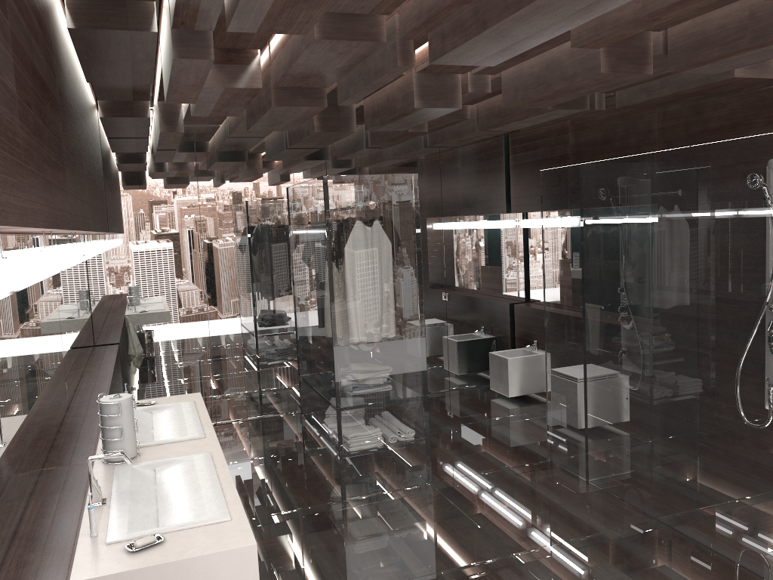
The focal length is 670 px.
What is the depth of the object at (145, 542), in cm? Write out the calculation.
Edge pixels: (130, 549), (156, 540)
Real span ≈ 7.8 cm
Apparent span = √((156 − 130)² + (549 − 540)²) = 28 px
Distance = focal length × real span ÷ apparent span = 670 × 7.8 ÷ 28 = 186.6 cm
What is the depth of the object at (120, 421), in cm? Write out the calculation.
Edge pixels: (125, 392), (131, 459)
Real span ≈ 27.1 cm
Apparent span = √((131 − 125)² + (459 − 392)²) = 67 px
Distance = focal length × real span ÷ apparent span = 670 × 27.1 ÷ 67 = 271.0 cm
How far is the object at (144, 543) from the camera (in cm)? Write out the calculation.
Edge pixels: (126, 549), (162, 536)
Real span ≈ 11.2 cm
Apparent span = √((162 − 126)² + (549 − 536)²) = 38 px
Distance = focal length × real span ÷ apparent span = 670 × 11.2 ÷ 38 = 197.5 cm
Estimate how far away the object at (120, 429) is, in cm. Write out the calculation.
Edge pixels: (125, 392), (131, 459)
Real span ≈ 27.1 cm
Apparent span = √((131 − 125)² + (459 − 392)²) = 67 px
Distance = focal length × real span ÷ apparent span = 670 × 27.1 ÷ 67 = 271.0 cm
